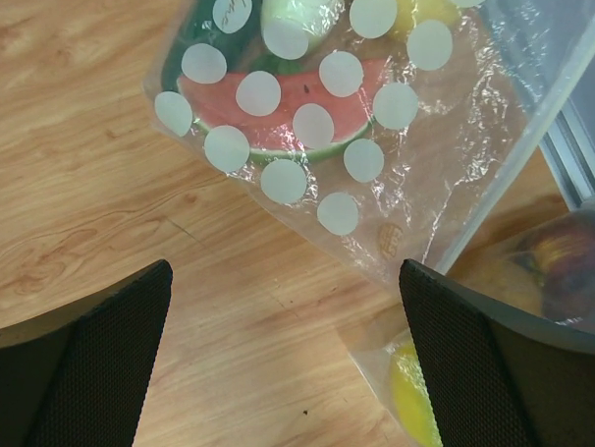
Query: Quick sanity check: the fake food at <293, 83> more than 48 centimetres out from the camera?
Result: no
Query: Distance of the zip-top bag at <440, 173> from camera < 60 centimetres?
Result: yes
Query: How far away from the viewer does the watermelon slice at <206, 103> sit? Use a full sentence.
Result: Seen from the camera, the watermelon slice at <206, 103> lies at a depth of 23.9 centimetres.
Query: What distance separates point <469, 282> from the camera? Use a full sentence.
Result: Measured from the camera, point <469, 282> is 26.1 centimetres away.
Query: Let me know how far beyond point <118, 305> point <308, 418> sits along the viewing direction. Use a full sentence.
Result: The additional distance from the camera to point <308, 418>, beyond point <118, 305>, is 19.1 centimetres.
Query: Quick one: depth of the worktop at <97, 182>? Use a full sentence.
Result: The estimated depth of the worktop at <97, 182> from the camera is 29.7 centimetres.
